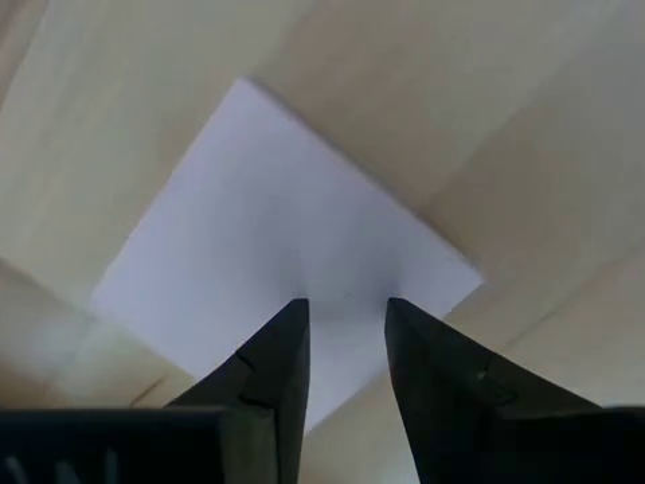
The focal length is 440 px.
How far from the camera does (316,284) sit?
0.116 meters

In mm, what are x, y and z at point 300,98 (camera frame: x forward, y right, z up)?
(101, -5, 33)

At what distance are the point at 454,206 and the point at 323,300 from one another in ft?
0.137

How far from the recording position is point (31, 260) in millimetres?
121

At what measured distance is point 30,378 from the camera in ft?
0.456

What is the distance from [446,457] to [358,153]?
0.067 meters

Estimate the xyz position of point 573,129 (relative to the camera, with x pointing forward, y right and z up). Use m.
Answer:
(0.101, 0.057, 0.025)

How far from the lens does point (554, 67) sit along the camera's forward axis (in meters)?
0.096

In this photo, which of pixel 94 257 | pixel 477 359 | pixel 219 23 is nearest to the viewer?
pixel 477 359

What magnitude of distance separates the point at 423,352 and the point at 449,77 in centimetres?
6.1

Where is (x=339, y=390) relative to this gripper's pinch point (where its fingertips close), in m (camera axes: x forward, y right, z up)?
(0.021, -0.001, -0.024)

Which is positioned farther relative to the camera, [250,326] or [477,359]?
[250,326]

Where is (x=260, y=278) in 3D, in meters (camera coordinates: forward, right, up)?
(0.117, -0.017, -0.010)

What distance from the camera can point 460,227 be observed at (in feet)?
0.367

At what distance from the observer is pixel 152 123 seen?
10.4cm

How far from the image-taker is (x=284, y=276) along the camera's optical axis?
116 mm

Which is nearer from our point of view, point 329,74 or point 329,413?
point 329,74

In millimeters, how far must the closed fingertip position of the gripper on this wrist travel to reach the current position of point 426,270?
25

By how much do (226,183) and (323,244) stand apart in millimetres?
29

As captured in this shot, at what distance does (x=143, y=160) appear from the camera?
0.108 meters

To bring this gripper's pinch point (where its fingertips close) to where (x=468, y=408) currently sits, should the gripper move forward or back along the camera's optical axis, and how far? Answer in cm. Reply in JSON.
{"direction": "back", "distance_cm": 4.9}

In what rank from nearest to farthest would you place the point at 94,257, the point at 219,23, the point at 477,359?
the point at 477,359 → the point at 219,23 → the point at 94,257

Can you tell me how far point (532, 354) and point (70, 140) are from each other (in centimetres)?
13.8

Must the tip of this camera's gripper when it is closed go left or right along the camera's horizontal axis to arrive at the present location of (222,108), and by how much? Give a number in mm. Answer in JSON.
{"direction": "left", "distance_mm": 29}

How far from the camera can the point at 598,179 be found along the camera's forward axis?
0.105 metres

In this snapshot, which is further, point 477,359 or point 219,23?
point 219,23

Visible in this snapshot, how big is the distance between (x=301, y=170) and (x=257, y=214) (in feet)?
0.053
